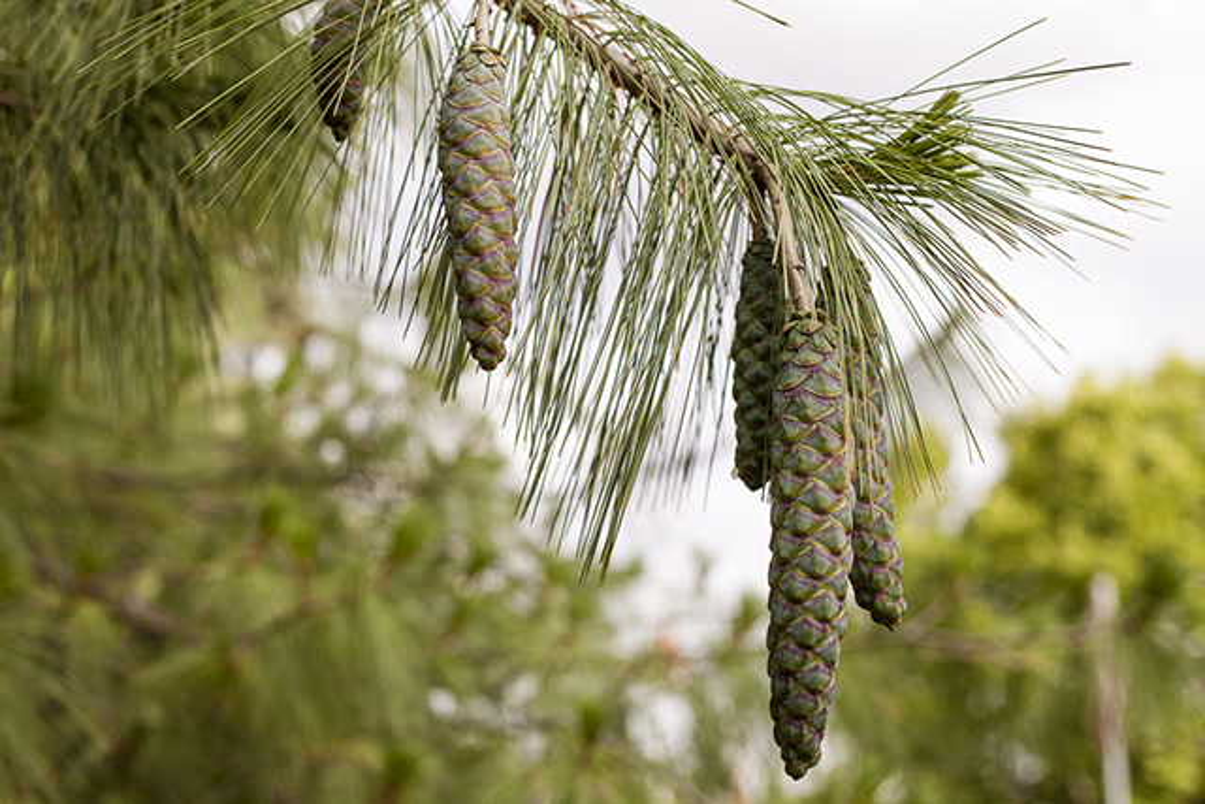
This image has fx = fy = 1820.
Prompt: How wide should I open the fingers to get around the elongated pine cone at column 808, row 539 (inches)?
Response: 1.3

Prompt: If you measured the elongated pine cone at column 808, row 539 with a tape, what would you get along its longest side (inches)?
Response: 7.9

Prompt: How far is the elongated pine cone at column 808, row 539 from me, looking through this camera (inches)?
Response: 31.2

